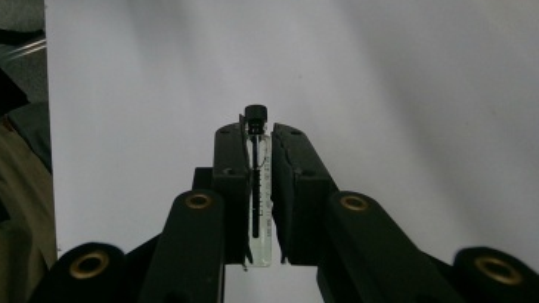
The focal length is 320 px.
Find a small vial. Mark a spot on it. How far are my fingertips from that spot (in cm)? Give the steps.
Where the fingertips would meet: at (251, 144), depth ≈ 11.2 cm
Small vial: at (257, 139), depth ≈ 9.5 cm
Ahead = object depth - fingertip depth = 9.5 - 11.2 = -1.7 cm
Right of the fingertips ≈ 0.1 cm
Down from the fingertips ≈ -0.2 cm
Straight-line distance = √(ahead² + right² + down²) = √((-1.7)² + 0.1² + (-0.2)²) = 1.7 cm
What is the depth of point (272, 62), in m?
0.211
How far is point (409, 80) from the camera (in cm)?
18.9
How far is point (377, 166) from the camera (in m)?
0.173
